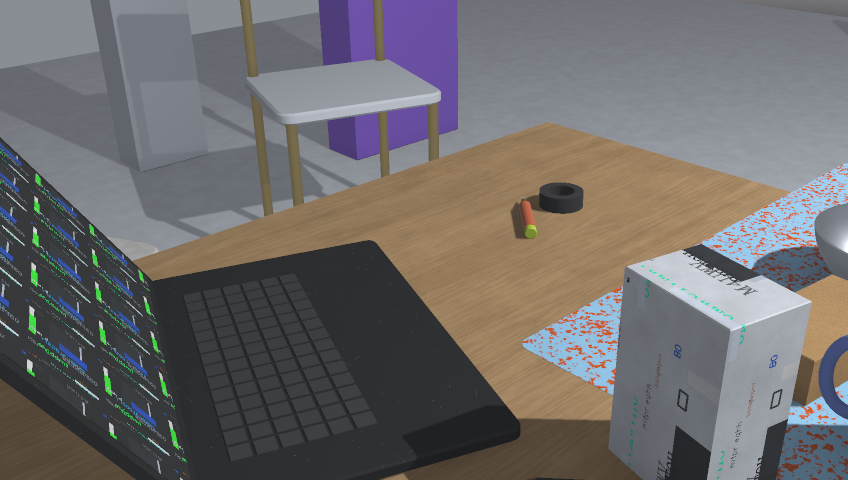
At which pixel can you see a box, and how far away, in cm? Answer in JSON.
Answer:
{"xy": [704, 368], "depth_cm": 51.7}

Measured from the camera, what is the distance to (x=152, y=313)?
78.0 centimetres

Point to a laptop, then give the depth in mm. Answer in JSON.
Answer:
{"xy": [231, 355], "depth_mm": 733}

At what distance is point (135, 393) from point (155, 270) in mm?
321

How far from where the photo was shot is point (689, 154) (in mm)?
3048

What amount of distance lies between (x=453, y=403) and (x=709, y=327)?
23.1cm

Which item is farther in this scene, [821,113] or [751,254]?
[821,113]

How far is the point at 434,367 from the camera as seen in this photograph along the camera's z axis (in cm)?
71.2

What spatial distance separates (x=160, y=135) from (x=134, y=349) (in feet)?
8.14

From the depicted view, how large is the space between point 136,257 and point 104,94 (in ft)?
9.27

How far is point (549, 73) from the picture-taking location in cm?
408.1

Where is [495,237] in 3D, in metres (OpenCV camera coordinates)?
(0.081, -0.003, 0.961)

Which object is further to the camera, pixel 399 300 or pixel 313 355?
pixel 399 300

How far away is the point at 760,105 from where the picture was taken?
139.81 inches

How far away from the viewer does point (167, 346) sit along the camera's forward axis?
2.460 feet

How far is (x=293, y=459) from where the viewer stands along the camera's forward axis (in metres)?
0.61

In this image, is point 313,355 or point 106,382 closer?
point 106,382

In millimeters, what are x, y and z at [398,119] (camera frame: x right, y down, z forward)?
(-94, -444, 3131)

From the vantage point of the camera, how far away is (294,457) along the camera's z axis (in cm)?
61.3
